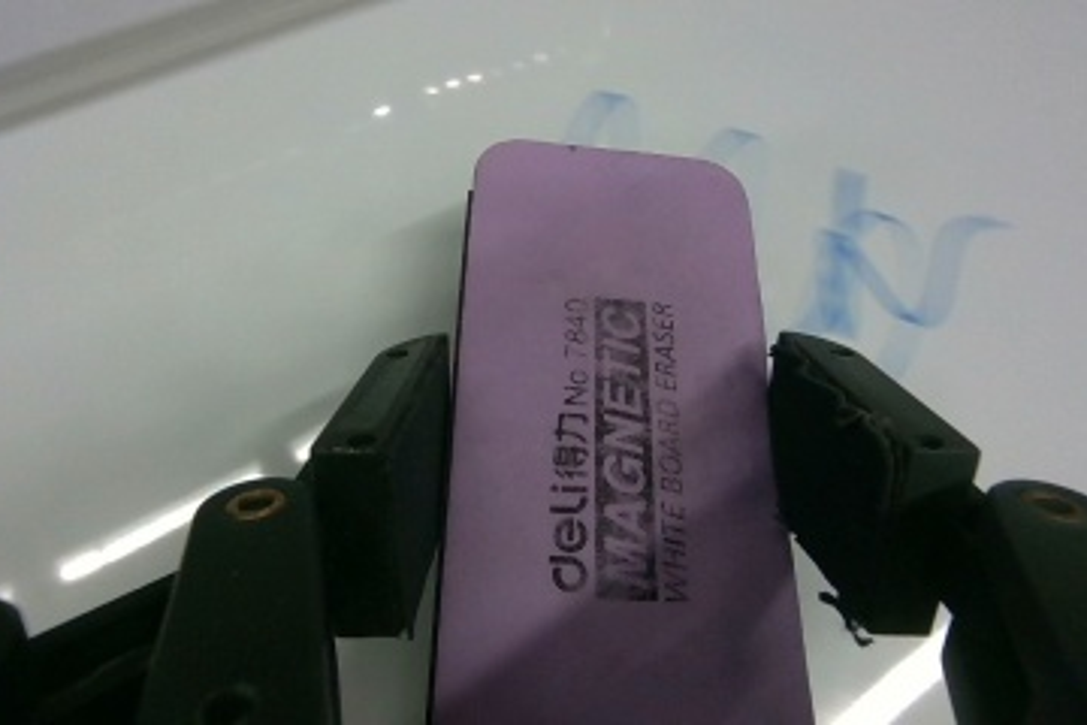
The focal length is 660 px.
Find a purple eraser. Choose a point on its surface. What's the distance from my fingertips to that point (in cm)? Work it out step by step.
Where the fingertips would meet: pixel (605, 406), depth: about 11.4 cm
Purple eraser: pixel (617, 605), depth: about 7.8 cm
Ahead = object depth - fingertip depth = 7.8 - 11.4 = -3.6 cm
Right of the fingertips: about -0.1 cm
Down from the fingertips: about 2.2 cm
Distance = sqrt(ahead^2 + right^2 + down^2) = sqrt((-3.6)^2 + (-0.1)^2 + 2.2^2) = 4.2 cm
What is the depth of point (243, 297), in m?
0.132
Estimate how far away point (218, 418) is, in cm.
12.2
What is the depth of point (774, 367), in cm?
9.2
